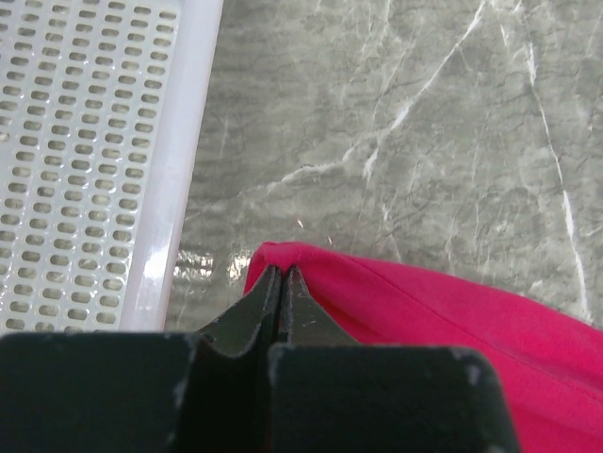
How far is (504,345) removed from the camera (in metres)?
0.219

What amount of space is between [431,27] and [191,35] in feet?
0.540

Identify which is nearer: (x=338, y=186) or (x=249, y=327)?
(x=249, y=327)

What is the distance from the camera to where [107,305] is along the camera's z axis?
209mm

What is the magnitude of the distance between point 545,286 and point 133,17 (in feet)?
1.049

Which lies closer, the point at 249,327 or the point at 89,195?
the point at 249,327

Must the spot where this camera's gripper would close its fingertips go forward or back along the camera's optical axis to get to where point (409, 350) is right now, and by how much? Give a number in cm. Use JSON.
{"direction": "back", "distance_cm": 11.6}

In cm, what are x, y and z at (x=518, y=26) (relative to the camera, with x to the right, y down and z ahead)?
(15.9, -14.7, 26.5)

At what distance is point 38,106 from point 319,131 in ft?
0.563

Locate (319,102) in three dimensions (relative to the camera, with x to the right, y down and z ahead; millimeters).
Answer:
(13, -83, 243)

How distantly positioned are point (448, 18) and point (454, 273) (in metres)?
0.180

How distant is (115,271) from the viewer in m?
0.212

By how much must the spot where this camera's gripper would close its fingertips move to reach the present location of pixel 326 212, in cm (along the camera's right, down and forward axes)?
(2.3, -2.8, 8.5)

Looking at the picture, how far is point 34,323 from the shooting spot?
0.204 meters

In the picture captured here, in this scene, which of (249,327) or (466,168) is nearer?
(249,327)

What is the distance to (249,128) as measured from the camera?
9.29 inches

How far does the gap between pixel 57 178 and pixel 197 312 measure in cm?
11.4

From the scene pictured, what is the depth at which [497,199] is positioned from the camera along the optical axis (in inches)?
9.75

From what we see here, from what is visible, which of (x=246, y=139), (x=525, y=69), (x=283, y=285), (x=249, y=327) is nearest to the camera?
(x=249, y=327)

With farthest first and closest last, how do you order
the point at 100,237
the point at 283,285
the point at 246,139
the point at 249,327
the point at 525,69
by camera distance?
the point at 525,69 → the point at 246,139 → the point at 100,237 → the point at 283,285 → the point at 249,327

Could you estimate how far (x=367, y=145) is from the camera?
243 millimetres

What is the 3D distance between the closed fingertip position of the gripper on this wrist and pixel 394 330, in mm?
94

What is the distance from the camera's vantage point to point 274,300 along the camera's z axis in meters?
0.105

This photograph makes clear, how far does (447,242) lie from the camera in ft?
0.788

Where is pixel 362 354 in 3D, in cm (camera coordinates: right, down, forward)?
(0.6, 1.1, 3.3)

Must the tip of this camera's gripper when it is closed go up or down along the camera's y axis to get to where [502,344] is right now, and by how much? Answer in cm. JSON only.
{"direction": "down", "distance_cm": 5.2}
